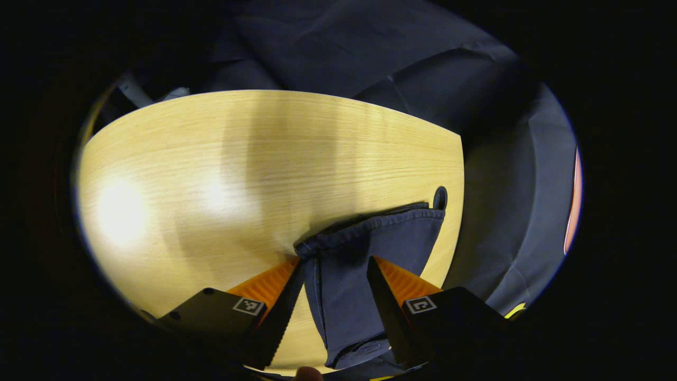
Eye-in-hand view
distant one of the dark blue denim jeans at (x=361, y=265), the pale yellow wooden bench at (x=211, y=174):
the dark blue denim jeans
the hemmed cuffs at (x=370, y=225) depth:
17.4 centimeters
the spot at pixel (x=464, y=186) camera distance:
31.8 centimeters
measured depth of the spot at pixel (x=450, y=89):
27.3 centimeters
camera range to the spot at pixel (x=310, y=227):
15.9 centimeters
